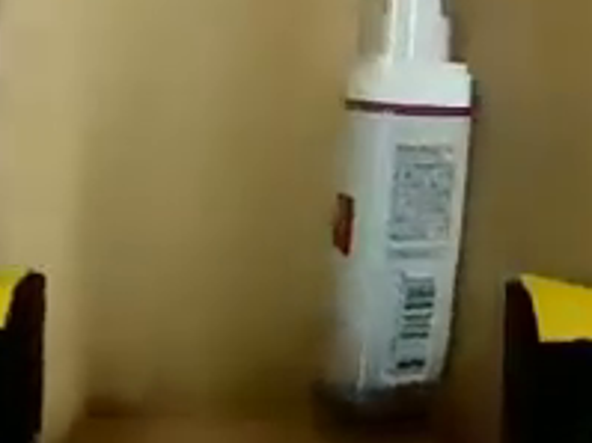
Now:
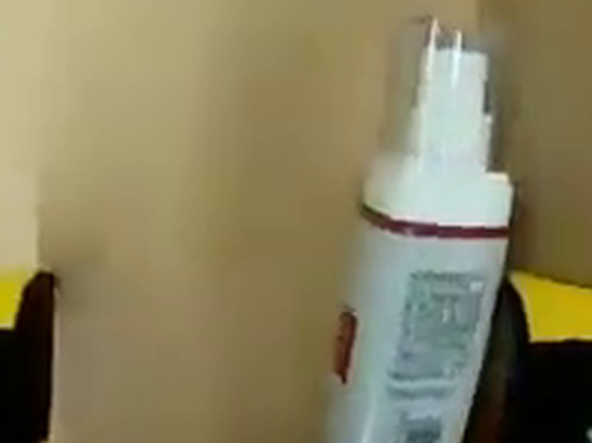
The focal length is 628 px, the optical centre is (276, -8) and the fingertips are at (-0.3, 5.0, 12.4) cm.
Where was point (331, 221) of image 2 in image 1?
[322, 122]
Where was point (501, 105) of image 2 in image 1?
[456, 15]
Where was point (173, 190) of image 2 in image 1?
[192, 107]
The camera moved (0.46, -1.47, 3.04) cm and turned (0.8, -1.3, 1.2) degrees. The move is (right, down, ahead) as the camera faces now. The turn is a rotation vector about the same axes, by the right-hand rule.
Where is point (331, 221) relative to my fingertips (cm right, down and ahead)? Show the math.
Match in image 1: (322, 122)
Lens distortion: too large to triangulate
Depth by eye: about 13.3 cm
Right of the camera: about 1.2 cm
Down from the camera: about 5.1 cm
From the fingertips = (right, down, depth) - fingertips = (1.2, 5.1, 13.3) - (-0.3, 5.0, 12.4) = (1.5, 0.1, 0.9) cm
Between the fingers? maybe
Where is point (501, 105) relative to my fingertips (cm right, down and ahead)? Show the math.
Match in image 1: (456, 15)
Lens distortion: too large to triangulate
Depth by eye: about 13.3 cm
Right of the camera: about 5.0 cm
Down from the camera: about 2.5 cm
From the fingertips = (right, down, depth) - fingertips = (5.0, 2.5, 13.3) - (-0.3, 5.0, 12.4) = (5.3, -2.5, 0.9) cm
Between the fingers? no
